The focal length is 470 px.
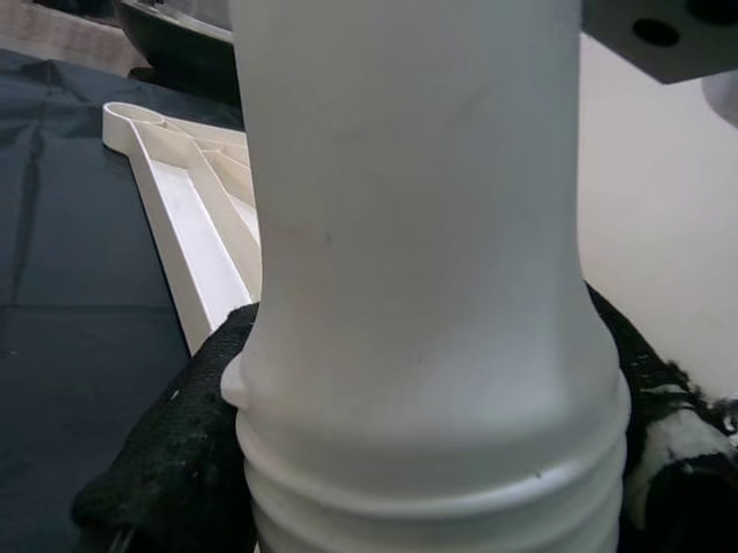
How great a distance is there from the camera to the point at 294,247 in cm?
6.1

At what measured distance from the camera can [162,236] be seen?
11.80 inches

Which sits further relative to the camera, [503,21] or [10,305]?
[10,305]

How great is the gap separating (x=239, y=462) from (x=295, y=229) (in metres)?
0.031

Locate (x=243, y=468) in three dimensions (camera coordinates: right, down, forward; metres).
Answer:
(-0.017, 0.025, 0.061)

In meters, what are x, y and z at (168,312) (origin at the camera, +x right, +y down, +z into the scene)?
(-0.113, 0.021, 0.253)

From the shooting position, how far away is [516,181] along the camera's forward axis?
2.27 inches

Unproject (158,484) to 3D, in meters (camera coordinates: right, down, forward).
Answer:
(-0.025, 0.024, 0.054)

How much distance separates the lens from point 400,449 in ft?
0.175

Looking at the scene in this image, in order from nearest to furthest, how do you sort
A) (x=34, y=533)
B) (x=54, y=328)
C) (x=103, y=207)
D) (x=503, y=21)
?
(x=503, y=21) → (x=34, y=533) → (x=54, y=328) → (x=103, y=207)

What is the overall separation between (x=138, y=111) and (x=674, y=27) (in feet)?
1.545

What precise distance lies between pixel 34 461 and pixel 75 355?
0.056m

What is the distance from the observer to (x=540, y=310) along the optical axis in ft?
0.197

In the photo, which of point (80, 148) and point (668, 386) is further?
point (80, 148)

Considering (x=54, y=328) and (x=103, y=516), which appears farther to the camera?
(x=54, y=328)

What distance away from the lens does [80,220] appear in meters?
0.303

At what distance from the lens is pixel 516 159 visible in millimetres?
57

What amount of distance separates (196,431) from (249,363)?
10 millimetres

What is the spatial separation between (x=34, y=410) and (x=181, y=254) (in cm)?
11.3

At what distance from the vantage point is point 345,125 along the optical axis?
55mm

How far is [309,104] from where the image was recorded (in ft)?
0.186

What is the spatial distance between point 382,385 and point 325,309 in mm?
11

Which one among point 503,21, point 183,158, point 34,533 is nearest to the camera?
point 503,21
